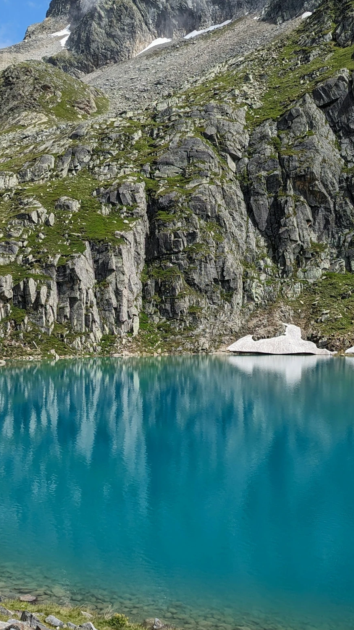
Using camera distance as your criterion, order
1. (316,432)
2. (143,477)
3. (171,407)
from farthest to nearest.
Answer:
(171,407) > (316,432) > (143,477)

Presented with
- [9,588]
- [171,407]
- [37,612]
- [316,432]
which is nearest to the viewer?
[37,612]

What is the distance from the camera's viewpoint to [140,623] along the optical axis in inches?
882

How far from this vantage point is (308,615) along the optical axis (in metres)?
23.3

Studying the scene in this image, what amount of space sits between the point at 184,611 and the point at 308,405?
52.5m

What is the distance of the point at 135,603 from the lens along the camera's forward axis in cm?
2421

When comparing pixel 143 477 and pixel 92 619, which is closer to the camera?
pixel 92 619

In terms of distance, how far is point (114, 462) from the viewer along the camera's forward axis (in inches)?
1921

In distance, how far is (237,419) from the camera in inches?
2580

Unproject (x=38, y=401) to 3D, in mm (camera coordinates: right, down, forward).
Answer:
(-19750, 12909, 78718)

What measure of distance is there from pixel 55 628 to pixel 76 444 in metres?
36.6

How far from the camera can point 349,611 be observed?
23543 millimetres

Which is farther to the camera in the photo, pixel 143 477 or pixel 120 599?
pixel 143 477

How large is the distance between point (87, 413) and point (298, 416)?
1033 inches

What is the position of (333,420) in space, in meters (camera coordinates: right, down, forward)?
(17.75, 12.39, 63.73)

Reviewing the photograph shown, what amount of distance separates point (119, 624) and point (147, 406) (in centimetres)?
5397

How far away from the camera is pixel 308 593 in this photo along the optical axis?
25.0 meters

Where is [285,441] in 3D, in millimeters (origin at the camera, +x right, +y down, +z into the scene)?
(10588, 12715, 54484)

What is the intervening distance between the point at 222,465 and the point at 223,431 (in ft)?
42.6

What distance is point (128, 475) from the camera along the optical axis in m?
44.8

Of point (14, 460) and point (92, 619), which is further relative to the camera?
point (14, 460)

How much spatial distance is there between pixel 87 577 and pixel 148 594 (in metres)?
3.41

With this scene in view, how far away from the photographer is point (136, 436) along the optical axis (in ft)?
192
